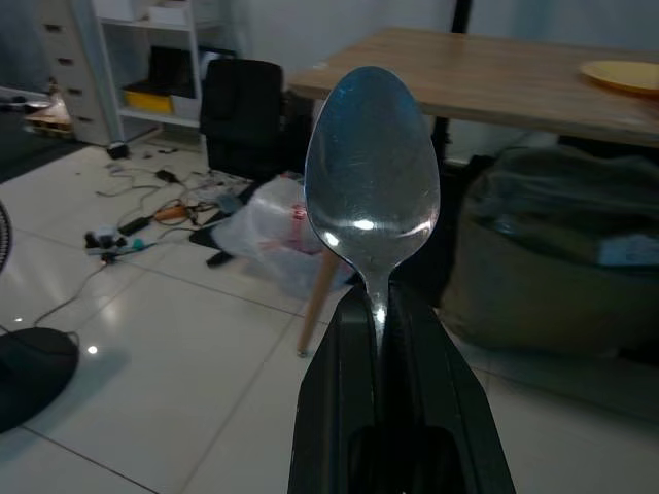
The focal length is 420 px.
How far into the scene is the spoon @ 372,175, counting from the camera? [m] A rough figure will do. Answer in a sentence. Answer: From where the picture was taken, the spoon @ 372,175 is about 0.12 metres away.
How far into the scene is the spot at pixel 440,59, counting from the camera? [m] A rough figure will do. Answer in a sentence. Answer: From where the picture was taken, the spot at pixel 440,59 is about 0.79 metres away.
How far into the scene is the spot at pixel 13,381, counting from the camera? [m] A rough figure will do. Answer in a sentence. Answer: From where the picture was taken, the spot at pixel 13,381 is about 0.90 metres away.
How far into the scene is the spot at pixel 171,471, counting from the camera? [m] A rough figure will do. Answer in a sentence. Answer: From where the picture was taken, the spot at pixel 171,471 is about 0.80 metres away.
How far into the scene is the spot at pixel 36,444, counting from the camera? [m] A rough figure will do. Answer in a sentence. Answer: From where the picture was taken, the spot at pixel 36,444 is about 0.84 metres away.
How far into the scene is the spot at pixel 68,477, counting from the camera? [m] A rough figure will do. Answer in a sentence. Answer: From where the picture was taken, the spot at pixel 68,477 is about 0.79 metres away.
